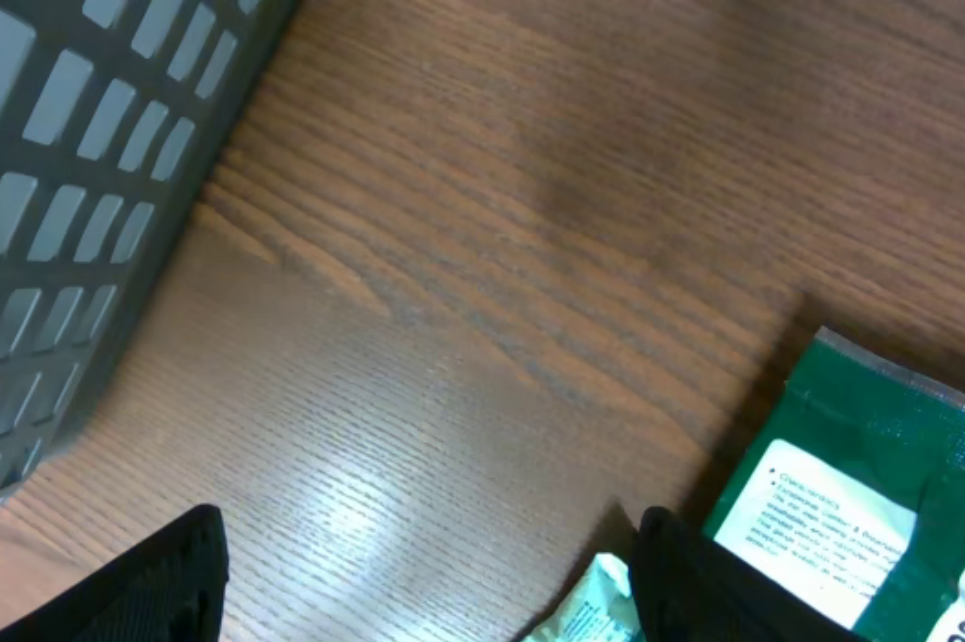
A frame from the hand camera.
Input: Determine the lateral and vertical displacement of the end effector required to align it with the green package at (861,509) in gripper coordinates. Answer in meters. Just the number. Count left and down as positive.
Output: [-0.155, +0.076]
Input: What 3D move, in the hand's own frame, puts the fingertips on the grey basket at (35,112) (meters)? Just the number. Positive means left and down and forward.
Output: [+0.102, -0.055, +0.094]
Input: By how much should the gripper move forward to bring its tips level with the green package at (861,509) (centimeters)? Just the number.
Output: 8.8
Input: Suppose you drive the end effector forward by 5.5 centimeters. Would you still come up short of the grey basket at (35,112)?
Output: yep
